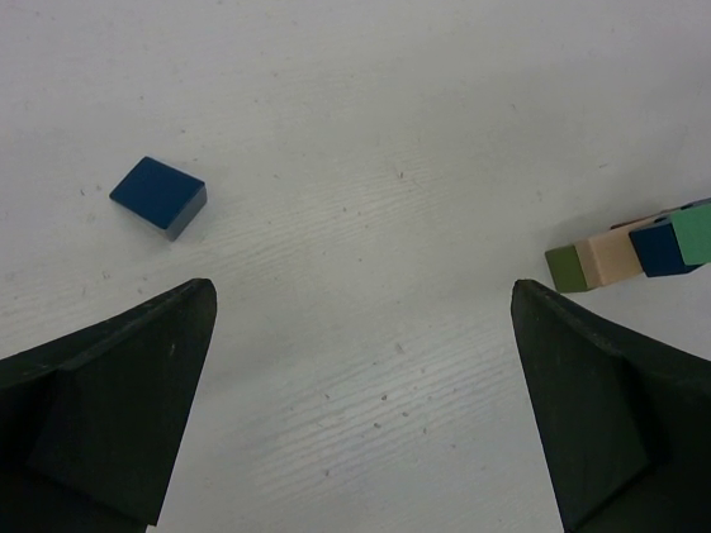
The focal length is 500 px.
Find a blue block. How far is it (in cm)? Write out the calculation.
Pixel: (162, 194)
Opposite edges: (144, 218), (177, 170)
Apparent span = sqrt((177 - 144)^2 + (218 - 170)^2) = 58 px
True span ≈ 2.9 cm
Depth = focal length * true span / apparent span = 500 * 2.9 / 58 = 25.0 cm
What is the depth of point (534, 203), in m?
0.344
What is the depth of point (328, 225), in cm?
29.3
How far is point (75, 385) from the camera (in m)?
0.084
